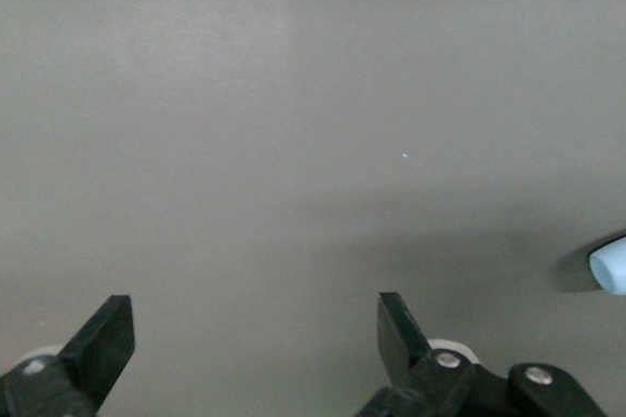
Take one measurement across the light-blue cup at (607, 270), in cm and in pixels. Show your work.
Actual size ≈ 5.6 cm
Edges: (607, 245), (607, 290)
Apparent size = 290 - 245 = 45 px
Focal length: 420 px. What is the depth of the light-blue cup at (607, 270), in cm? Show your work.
Distance = focal length × actual size / apparent size = 420 × 5.6 / 45 = 52.3 cm
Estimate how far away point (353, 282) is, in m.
0.563
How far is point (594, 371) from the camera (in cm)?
57.5
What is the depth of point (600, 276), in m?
0.535
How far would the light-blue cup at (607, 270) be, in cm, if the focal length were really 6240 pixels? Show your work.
Distance = focal length × actual size / apparent size = 6240 × 5.6 / 45 = 776.5 cm
